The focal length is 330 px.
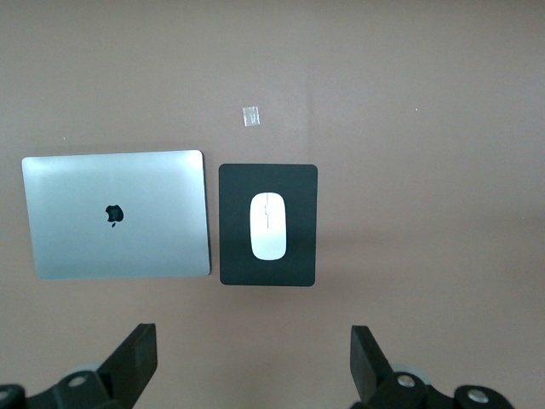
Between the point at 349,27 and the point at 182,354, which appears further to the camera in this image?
the point at 182,354

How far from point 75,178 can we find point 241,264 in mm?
310

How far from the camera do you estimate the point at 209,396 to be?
1.960 ft

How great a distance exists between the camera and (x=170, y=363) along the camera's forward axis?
1.938 feet

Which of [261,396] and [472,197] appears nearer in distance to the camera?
[472,197]

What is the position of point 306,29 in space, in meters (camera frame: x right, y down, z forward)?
(0.050, -0.279, 0.513)

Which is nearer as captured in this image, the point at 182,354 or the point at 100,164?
the point at 100,164

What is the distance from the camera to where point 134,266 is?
0.560m

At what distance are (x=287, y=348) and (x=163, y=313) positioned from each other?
22.6 cm

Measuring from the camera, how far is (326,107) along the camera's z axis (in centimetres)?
52.8

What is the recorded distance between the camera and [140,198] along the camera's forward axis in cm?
54.4

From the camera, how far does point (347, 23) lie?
510 mm

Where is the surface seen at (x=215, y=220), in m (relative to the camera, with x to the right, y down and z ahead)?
(-0.100, 0.020, 0.556)

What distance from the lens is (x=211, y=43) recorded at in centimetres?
51.9

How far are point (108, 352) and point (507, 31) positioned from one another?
852 mm

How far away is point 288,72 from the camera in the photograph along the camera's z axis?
0.522 metres

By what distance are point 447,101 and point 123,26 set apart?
1.732ft

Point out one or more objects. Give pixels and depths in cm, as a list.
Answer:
- mouse (270, 224): 53.0 cm
